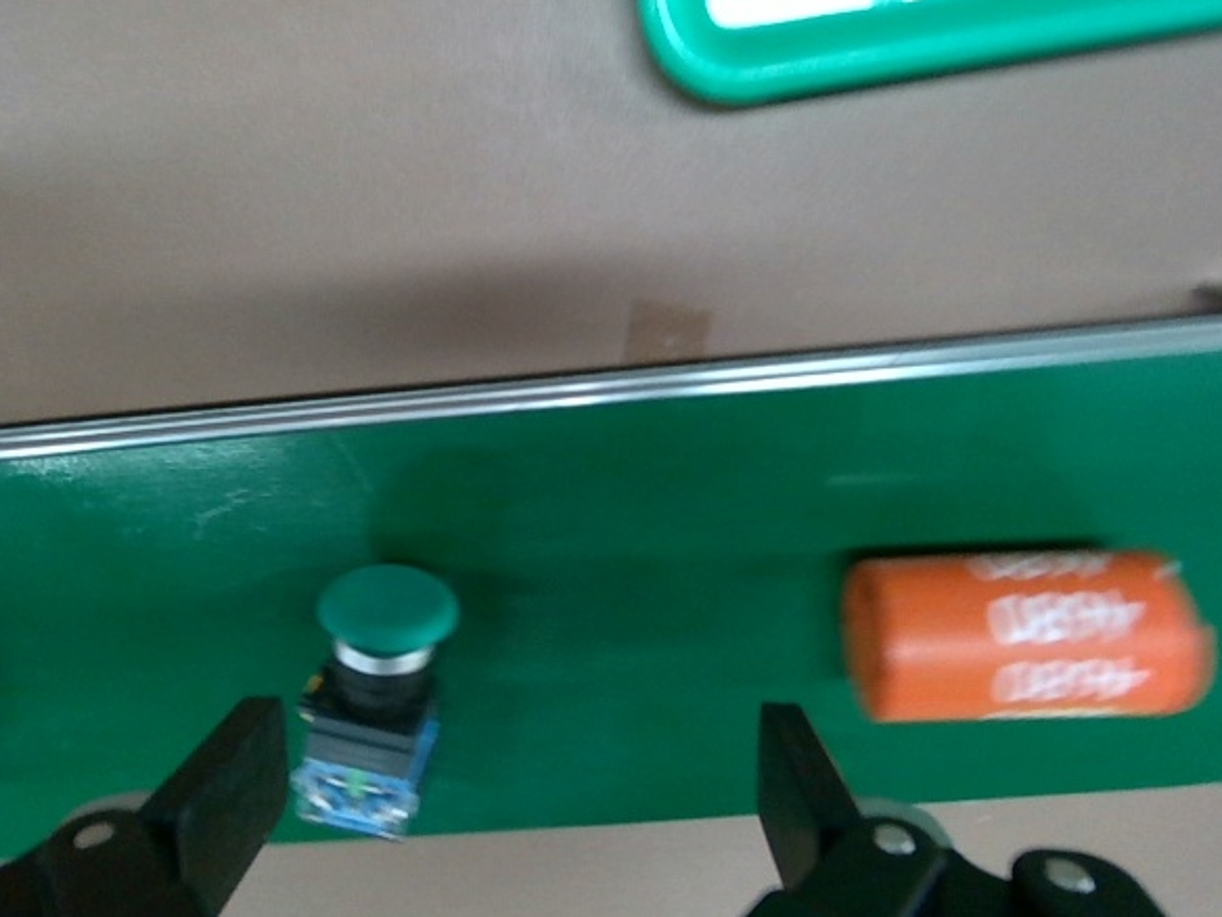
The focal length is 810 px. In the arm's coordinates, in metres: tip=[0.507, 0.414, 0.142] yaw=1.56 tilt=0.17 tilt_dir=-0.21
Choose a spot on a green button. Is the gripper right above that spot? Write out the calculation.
Green button: at (383, 608)
Spot straight below the gripper: (552, 553)
Error right in the picture ≈ -0.049 m
Error up in the picture ≈ -0.013 m
Picture right, in the arm's axes = (cos(yaw), sin(yaw)) = (cos(1.56), sin(1.56)) = (0.011, 1.000)
Picture up, in the arm's axes = (-sin(yaw), cos(yaw)) = (-1.000, 0.011)
Move = error right · picture right + error up · picture up = -0.049 · (0.011, 1.000) + (-0.013) · (-1.000, 0.011) = (0.012, -0.049) m
Target = tip + move = (0.507, 0.414) + (0.012, -0.049) = (0.519, 0.365) m
Length of the move = √(0.012² + (-0.049)²) = 0.050 m
Lined up (within 0.02 m)? 0.050 ≥ 0.02, so no
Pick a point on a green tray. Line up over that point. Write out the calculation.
Green tray: at (760, 11)
Spot straight below the gripper: (552, 553)
Error right in the picture ≈ 0.065 m
Error up in the picture ≈ 0.158 m
Picture right, in the arm's axes = (cos(yaw), sin(yaw)) = (cos(1.56), sin(1.56)) = (0.011, 1.000)
Picture up, in the arm's axes = (-sin(yaw), cos(yaw)) = (-1.000, 0.011)
Move = error right · picture right + error up · picture up = 0.065 · (0.011, 1.000) + 0.158 · (-1.000, 0.011) = (-0.157, 0.067) m
Target = tip + move = (0.507, 0.414) + (-0.157, 0.067) = (0.350, 0.481) m
Length of the move = √((-0.157)² + 0.067²) = 0.171 m
Lined up before the move (within 0.02 m)? 0.171 ≥ 0.02, so no
